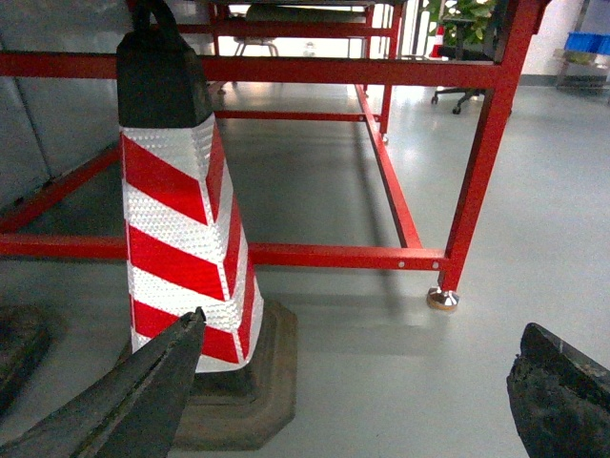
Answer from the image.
Depth-wise, of the surface at [244, 385] and the surface at [189, 235], the nearer is the surface at [189, 235].
Depth-wise, of the surface at [152, 166] and the surface at [30, 174], the nearer is the surface at [152, 166].
Depth-wise, of the surface at [372, 225] and the surface at [36, 347], the nearer is the surface at [36, 347].
In camera coordinates, the surface at [217, 435] has a depth of 62.8 centimeters.
A string stretched from the surface at [189, 235] to the surface at [36, 347] would measure 49.1 centimeters.
Measured in 3D, the distance from the surface at [372, 225] to the surface at [217, 435] is 79.7 centimeters.
